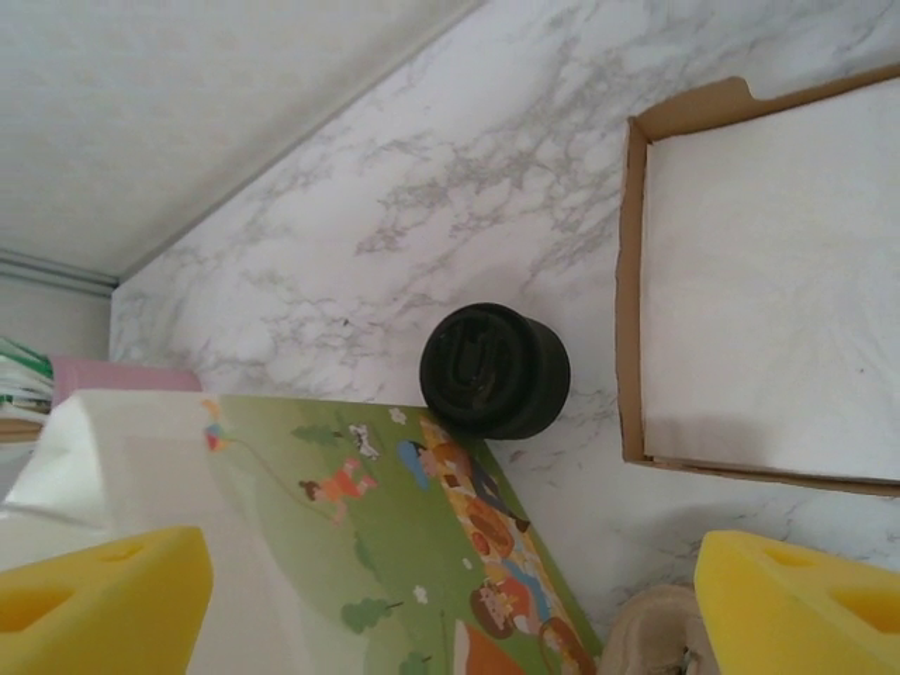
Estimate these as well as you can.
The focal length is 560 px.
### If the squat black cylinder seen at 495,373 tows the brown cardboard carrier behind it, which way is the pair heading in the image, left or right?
left

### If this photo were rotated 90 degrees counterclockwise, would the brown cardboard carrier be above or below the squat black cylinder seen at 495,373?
above

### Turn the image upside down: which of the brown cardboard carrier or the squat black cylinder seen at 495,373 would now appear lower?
the brown cardboard carrier

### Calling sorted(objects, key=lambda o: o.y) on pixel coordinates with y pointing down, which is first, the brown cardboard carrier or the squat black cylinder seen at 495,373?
the brown cardboard carrier

